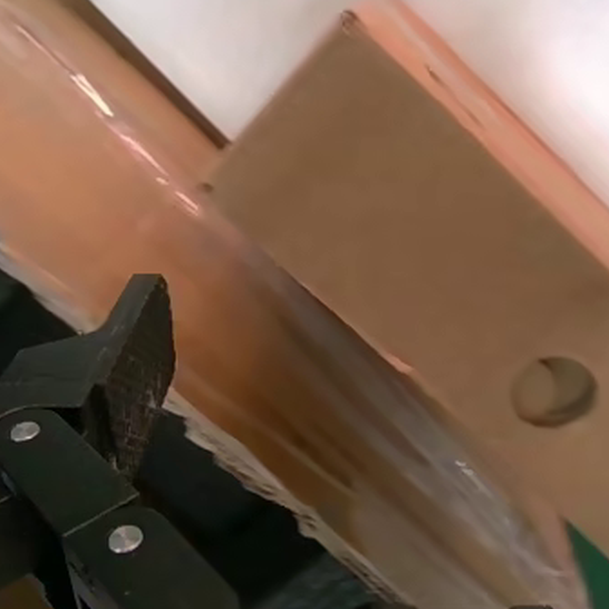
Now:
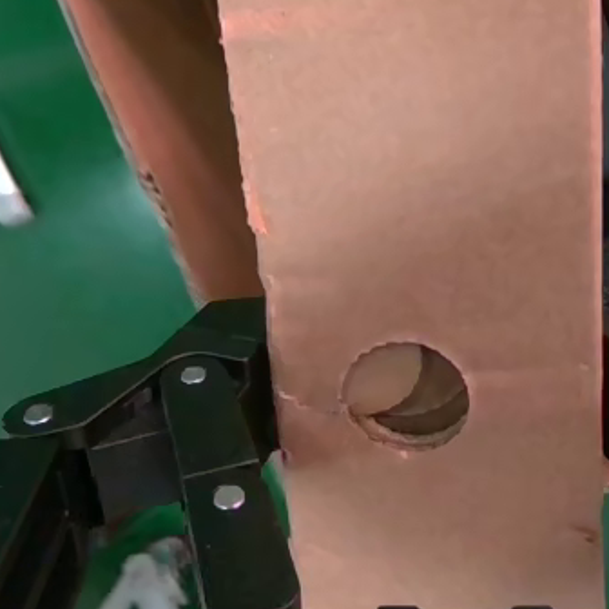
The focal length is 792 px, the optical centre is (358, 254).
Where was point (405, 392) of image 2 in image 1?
moved
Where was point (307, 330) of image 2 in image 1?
moved
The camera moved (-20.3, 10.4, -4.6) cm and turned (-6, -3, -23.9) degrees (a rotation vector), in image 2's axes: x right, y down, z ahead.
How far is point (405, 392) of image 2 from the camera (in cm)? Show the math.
Same point in image 1: it moved, so can't triangulate
Depth by eye: about 13.5 cm
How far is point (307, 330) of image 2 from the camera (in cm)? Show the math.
Same point in image 1: it moved, so can't triangulate
Depth by eye: about 12.9 cm
